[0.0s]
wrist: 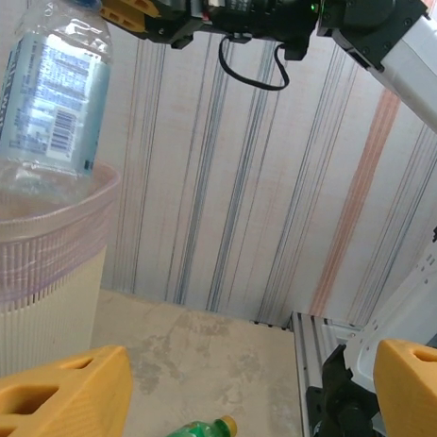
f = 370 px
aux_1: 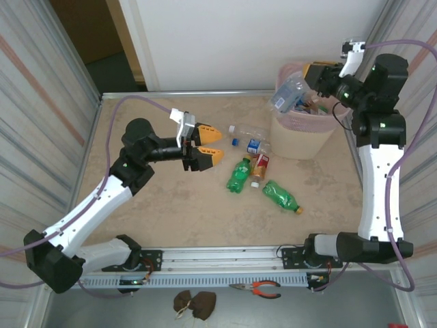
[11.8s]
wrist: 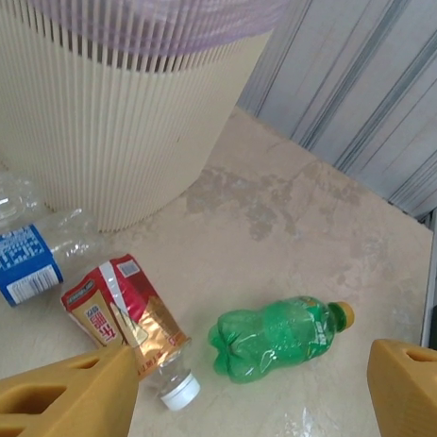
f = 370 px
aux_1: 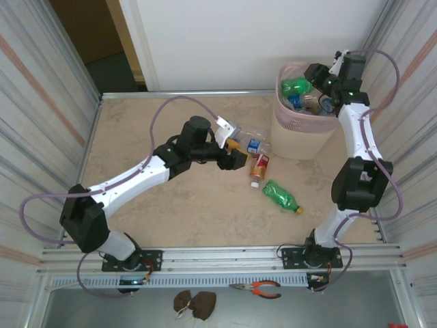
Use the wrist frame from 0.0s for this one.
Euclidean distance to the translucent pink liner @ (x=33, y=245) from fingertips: 31.3 centimetres
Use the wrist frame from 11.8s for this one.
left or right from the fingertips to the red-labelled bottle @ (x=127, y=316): left
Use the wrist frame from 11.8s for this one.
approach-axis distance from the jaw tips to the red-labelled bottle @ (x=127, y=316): 14.8 centimetres
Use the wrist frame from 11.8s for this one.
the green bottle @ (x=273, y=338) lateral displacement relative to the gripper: 2.2 centimetres right
